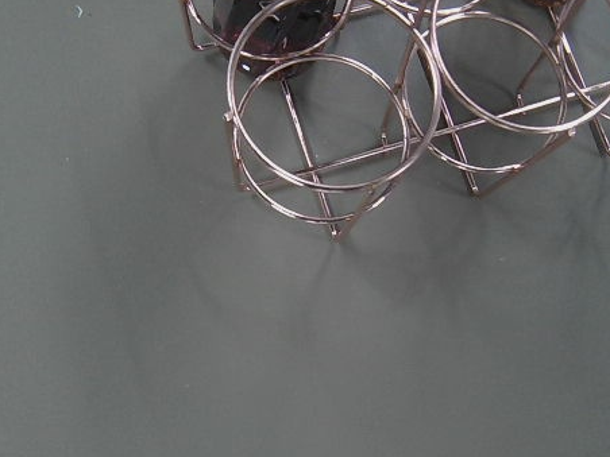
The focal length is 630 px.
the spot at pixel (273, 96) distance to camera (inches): 14.9
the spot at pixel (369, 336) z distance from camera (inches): 13.8
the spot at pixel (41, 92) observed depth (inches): 14.5
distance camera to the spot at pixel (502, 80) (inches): 15.3
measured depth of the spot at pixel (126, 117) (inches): 14.5
